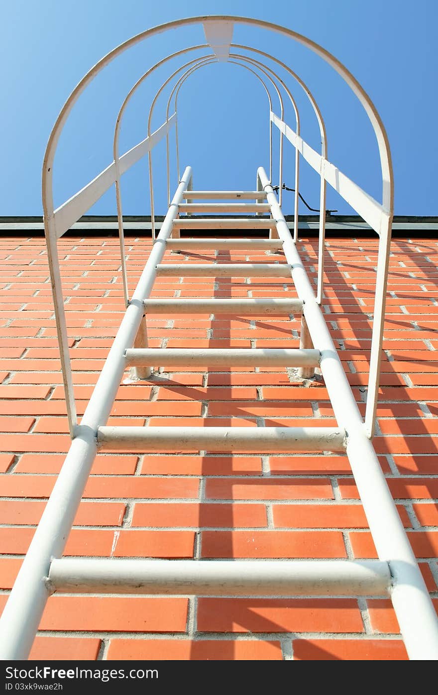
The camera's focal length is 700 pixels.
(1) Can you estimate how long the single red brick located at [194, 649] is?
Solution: 10.4 in.
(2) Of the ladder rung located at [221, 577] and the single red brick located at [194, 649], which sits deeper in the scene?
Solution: The single red brick.
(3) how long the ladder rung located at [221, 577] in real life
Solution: 17.6 in.
